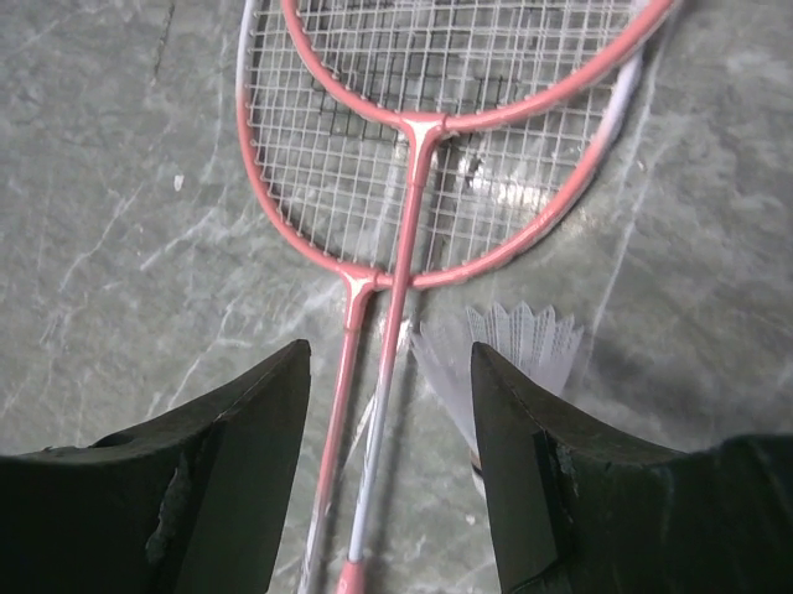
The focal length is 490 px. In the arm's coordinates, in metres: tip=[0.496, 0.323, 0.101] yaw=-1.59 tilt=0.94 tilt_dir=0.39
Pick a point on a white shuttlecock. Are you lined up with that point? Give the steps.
White shuttlecock: at (538, 343)
Spot straight below the gripper: (476, 330)
Error right in the picture ≈ 0.028 m
Error up in the picture ≈ -0.004 m
Picture right, in the arm's axes = (cos(yaw), sin(yaw)) = (cos(-1.59), sin(-1.59)) = (-0.019, -1.000)
Picture up, in the arm's axes = (-sin(yaw), cos(yaw)) = (1.000, -0.019)
Move = error right × picture right + error up × picture up = 0.028 × (-0.019, -1.000) + (-0.004) × (1.000, -0.019) = (-0.005, -0.028) m
New position = tip + move = (0.496, 0.323) + (-0.005, -0.028) = (0.491, 0.295) m
Distance to move = √((-0.005)² + (-0.028)²) = 0.028 m
Lined up (within 0.02 m)? 0.028 ≥ 0.02, so no
